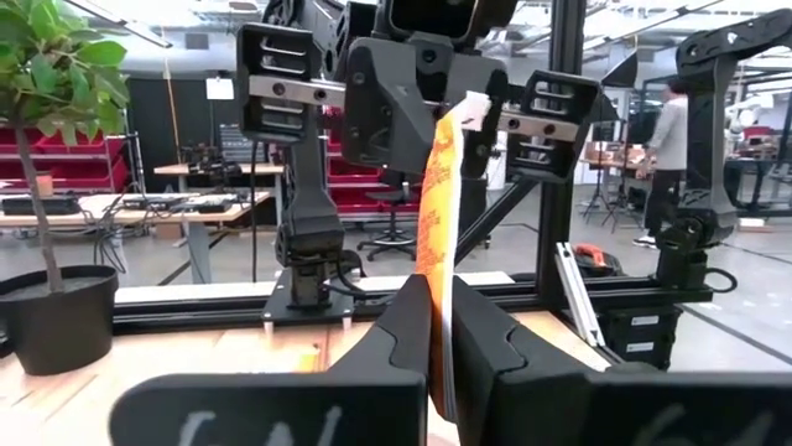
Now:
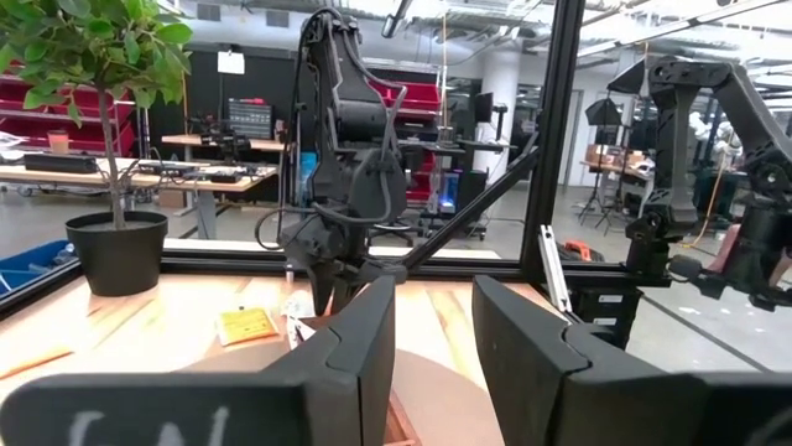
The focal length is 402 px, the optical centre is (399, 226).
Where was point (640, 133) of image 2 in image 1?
[637, 126]
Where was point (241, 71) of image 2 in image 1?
[231, 96]
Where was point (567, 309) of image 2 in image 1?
[598, 341]
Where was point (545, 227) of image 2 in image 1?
[562, 244]
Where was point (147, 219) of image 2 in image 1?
[95, 274]
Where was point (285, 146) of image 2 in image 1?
[282, 168]
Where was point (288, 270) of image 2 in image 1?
[266, 320]
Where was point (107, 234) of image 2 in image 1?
[34, 302]
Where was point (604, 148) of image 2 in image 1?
[603, 144]
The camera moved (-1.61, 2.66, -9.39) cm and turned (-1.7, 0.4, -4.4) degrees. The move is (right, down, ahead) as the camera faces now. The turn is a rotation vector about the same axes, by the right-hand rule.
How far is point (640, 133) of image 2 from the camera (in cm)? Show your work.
Match in image 1: (637, 126)
Lens distortion: small
Corrected for the turn = (637, 126) rotated by (1.7, -0.4, 4.4) degrees = (642, 132)
Disparity in x = 642 - 640 = 2 px, too small to triangulate
Depth by eye ≈ 451.8 cm
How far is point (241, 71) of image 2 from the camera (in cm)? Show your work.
Match in image 1: (231, 96)
Lens distortion: small
Corrected for the turn = (231, 96) rotated by (1.7, -0.4, 4.4) degrees = (237, 69)
Disparity in x = 237 - 241 = -4 px, too small to triangulate
Depth by eye ≈ 392.7 cm
